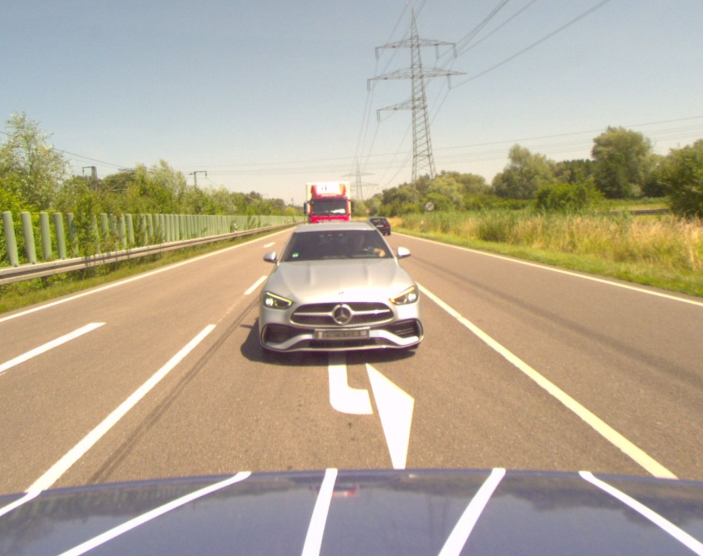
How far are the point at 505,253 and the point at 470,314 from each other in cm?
1039

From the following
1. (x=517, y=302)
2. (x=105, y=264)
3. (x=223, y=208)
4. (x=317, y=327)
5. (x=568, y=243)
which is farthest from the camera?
(x=223, y=208)

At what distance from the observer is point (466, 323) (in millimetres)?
7555

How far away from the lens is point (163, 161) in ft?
114

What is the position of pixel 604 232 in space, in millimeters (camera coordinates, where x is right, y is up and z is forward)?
(8539, 1593, 17095)

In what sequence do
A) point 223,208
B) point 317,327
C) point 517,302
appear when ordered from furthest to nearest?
point 223,208
point 517,302
point 317,327

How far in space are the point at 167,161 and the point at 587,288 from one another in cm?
3183

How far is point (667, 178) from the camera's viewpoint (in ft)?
79.5

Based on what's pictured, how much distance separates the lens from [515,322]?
25.0 feet

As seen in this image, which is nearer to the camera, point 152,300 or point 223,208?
point 152,300

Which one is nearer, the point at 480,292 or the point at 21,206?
the point at 480,292

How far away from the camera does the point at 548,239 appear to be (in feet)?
62.8

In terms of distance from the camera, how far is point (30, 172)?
16101mm

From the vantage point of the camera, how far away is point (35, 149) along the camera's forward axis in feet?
52.1

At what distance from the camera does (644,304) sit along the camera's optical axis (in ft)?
28.5

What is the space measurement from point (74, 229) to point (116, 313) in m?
5.40

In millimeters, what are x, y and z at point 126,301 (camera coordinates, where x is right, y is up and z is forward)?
(-4941, -484, 10712)

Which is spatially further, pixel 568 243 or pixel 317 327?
pixel 568 243

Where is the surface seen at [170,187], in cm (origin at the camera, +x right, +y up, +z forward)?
(-1247, 624, 3295)

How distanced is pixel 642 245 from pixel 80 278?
15680 mm

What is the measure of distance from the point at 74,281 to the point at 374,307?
1121 cm

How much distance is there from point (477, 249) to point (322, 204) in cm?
1093

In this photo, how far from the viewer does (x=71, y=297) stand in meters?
11.6
